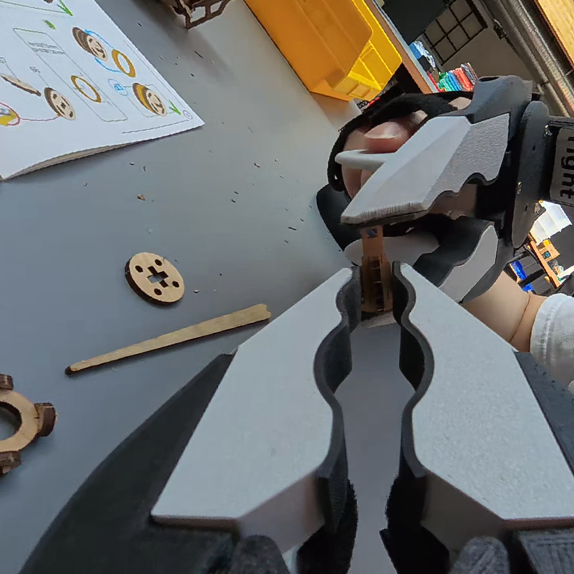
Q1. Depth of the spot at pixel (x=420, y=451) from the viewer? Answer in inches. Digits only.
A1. 2.7

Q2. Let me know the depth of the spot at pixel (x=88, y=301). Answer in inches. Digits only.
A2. 6.8

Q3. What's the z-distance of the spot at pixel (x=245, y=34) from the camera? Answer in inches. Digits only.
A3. 19.4

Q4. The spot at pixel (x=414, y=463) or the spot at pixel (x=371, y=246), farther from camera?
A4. spot at pixel (x=371, y=246)

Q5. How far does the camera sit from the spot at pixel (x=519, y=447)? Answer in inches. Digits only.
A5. 2.6

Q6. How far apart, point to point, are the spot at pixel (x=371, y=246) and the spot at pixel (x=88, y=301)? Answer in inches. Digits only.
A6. 4.0

